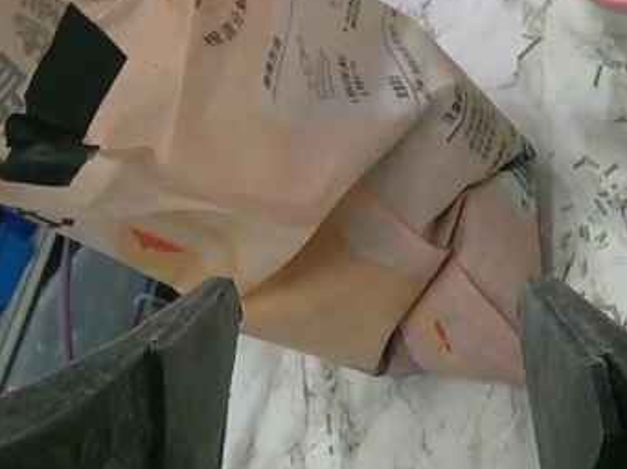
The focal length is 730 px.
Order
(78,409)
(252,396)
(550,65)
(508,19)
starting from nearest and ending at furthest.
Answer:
(78,409) < (550,65) < (508,19) < (252,396)

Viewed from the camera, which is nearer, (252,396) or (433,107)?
(433,107)

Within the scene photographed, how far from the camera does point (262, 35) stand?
21.8cm

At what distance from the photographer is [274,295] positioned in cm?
25.8

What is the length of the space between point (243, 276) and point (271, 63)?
0.070m

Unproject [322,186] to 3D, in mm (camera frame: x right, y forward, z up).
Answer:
(3, 220, 14)

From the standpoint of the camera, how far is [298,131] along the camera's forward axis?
220mm

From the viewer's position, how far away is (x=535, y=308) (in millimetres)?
124

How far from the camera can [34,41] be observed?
20.7 centimetres

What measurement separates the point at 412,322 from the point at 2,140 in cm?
14.7

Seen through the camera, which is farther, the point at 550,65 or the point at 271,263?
the point at 550,65

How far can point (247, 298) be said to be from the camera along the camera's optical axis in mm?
260

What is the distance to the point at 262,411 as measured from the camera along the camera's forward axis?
0.411 meters

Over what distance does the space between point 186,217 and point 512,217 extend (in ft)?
0.391

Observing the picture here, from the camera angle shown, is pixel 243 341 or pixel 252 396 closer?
pixel 252 396

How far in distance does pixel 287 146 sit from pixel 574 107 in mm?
147

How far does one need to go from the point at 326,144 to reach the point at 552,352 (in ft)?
0.406

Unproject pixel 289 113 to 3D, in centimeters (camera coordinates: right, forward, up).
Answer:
(-0.7, 21.9, 3.6)

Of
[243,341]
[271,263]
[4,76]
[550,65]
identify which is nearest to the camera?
[4,76]

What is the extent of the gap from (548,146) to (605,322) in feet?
0.683

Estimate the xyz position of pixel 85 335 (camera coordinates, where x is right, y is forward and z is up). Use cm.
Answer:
(-23.8, 80.8, -10.6)

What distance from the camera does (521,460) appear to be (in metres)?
0.241

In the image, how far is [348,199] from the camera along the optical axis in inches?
9.57
